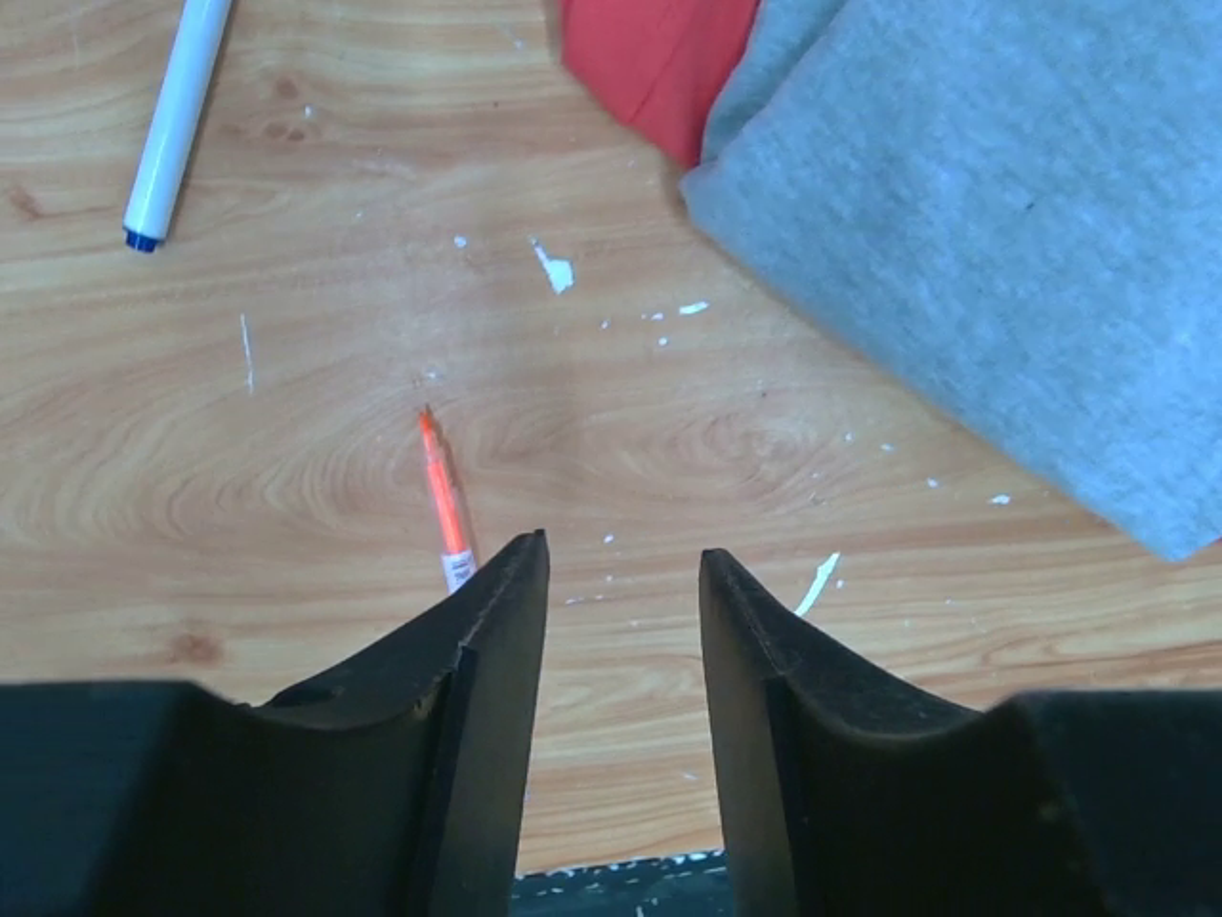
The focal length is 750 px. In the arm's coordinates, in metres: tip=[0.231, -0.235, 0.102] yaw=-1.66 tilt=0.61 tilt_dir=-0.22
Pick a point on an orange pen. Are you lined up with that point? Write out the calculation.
Orange pen: pixel (455, 545)
Where the gripper would land if lowered straight down: (599, 447)
Error right in the image ≈ -0.045 m
Error up in the image ≈ -0.032 m
Image right, in the arm's axes = (cos(yaw), sin(yaw)) = (cos(-1.66), sin(-1.66)) = (-0.089, -0.996)
Image up, in the arm's axes = (-sin(yaw), cos(yaw)) = (0.996, -0.089)
Move = error right × image right + error up × image up = -0.045 × (-0.089, -0.996) + (-0.032) × (0.996, -0.089) = (-0.028, 0.048) m
Target = tip + move = (0.231, -0.235) + (-0.028, 0.048) = (0.203, -0.187) m
Length of the move = √((-0.028)² + 0.048²) = 0.056 m
Lined up (within 0.02 m)? 0.056 ≥ 0.02, so no
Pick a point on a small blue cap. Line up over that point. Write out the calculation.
Small blue cap: pixel (142, 243)
Where the gripper would land if lowered straight down: (599, 447)
Error right in the image ≈ -0.125 m
Error up in the image ≈ 0.060 m
Image right, in the arm's axes = (cos(yaw), sin(yaw)) = (cos(-1.66), sin(-1.66)) = (-0.089, -0.996)
Image up, in the arm's axes = (-sin(yaw), cos(yaw)) = (0.996, -0.089)
Move = error right × image right + error up × image up = -0.125 × (-0.089, -0.996) + 0.060 × (0.996, -0.089) = (0.071, 0.119) m
Target = tip + move = (0.231, -0.235) + (0.071, 0.119) = (0.302, -0.116) m
Length of the move = √(0.071² + 0.119²) = 0.139 m
Lined up to begin with (within 0.02 m)? 0.139 ≥ 0.02, so no
